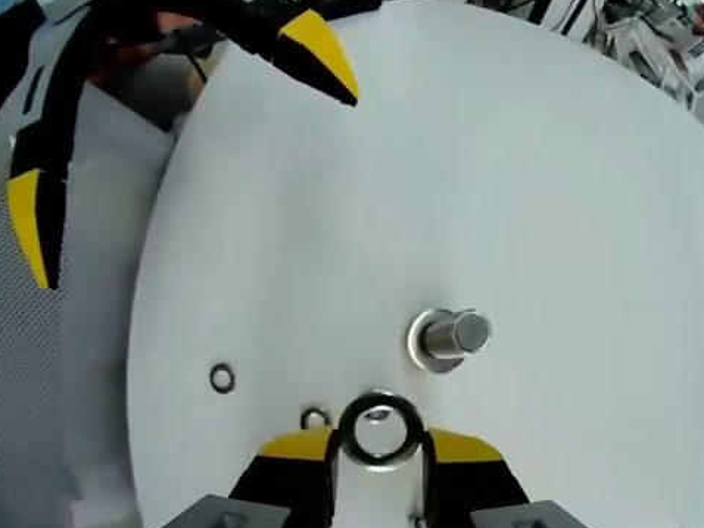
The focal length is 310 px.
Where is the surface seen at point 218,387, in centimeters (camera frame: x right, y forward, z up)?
(-8.5, 17.2, -7.5)

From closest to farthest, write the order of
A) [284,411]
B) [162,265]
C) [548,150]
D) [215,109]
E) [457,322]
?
1. [457,322]
2. [284,411]
3. [162,265]
4. [548,150]
5. [215,109]

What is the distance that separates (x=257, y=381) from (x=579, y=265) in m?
0.239

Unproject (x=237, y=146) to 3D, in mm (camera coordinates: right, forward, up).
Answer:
(-91, 226, 95)

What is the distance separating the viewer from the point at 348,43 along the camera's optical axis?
0.871 feet

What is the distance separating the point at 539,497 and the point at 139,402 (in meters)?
0.291

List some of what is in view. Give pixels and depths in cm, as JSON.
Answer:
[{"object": "large washer", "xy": [379, 428], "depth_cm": 16.3}, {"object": "large bolt", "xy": [445, 334], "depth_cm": 13.0}]

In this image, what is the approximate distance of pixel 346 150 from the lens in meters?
0.219

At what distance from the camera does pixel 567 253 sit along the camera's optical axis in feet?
0.629

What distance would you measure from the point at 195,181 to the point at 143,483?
0.236 m

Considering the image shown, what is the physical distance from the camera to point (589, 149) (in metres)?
0.223

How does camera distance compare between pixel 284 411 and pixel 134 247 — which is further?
pixel 134 247

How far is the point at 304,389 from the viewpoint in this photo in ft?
0.562

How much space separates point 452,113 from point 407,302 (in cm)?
16.4

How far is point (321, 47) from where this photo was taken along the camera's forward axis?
0.114m

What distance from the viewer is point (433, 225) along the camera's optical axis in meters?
0.200

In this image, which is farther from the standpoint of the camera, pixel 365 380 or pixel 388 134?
pixel 388 134

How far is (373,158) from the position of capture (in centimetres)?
21.7
